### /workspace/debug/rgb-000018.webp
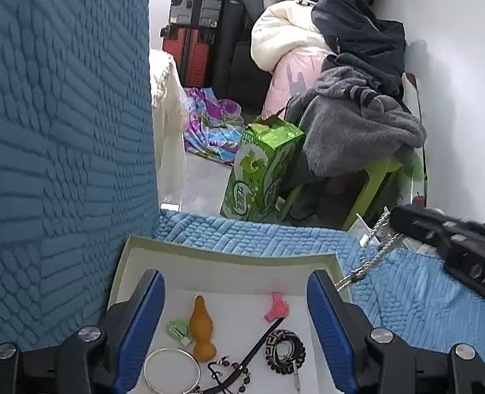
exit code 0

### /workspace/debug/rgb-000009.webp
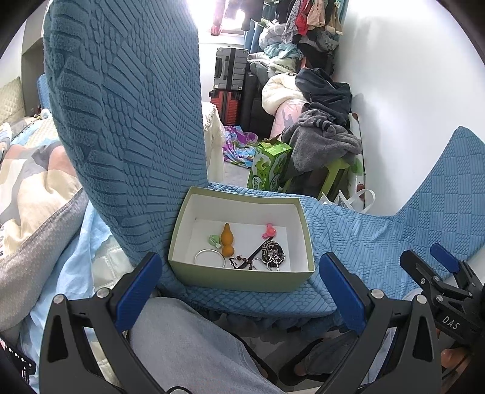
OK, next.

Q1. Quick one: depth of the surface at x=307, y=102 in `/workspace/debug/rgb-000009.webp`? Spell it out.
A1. Ninety-four centimetres.

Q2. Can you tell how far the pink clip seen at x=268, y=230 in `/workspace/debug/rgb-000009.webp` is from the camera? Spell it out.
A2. Forty-four centimetres.

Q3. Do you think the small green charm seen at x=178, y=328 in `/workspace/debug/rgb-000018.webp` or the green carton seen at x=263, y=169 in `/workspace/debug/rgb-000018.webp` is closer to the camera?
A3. The small green charm.

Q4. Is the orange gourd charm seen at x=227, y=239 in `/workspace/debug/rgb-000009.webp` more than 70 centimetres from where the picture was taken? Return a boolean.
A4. False

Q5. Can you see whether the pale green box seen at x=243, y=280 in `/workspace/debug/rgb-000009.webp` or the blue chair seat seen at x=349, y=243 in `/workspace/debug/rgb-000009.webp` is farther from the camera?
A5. The blue chair seat.

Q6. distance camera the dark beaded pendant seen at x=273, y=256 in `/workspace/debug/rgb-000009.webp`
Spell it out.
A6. Forty centimetres.

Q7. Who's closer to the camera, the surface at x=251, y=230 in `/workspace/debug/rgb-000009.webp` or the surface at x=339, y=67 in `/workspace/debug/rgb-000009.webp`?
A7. The surface at x=251, y=230 in `/workspace/debug/rgb-000009.webp`.

